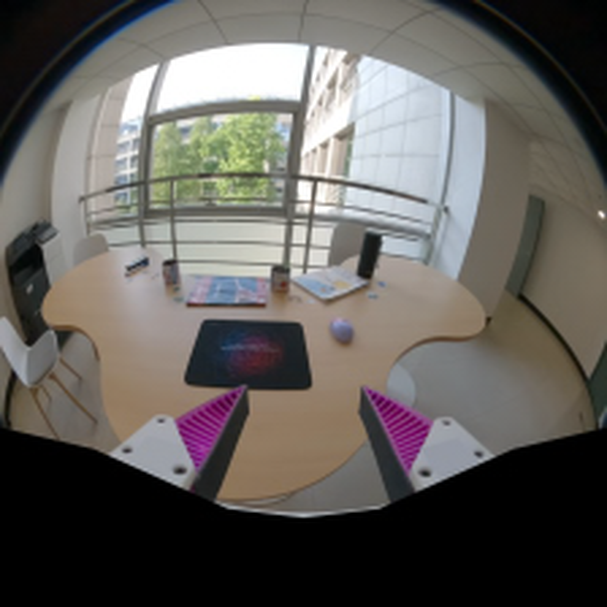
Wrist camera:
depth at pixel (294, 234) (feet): 7.0
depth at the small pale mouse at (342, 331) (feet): 2.2
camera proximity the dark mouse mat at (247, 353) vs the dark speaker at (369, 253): dark mouse mat
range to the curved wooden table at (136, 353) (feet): 1.7
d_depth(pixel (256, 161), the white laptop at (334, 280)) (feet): 2.7
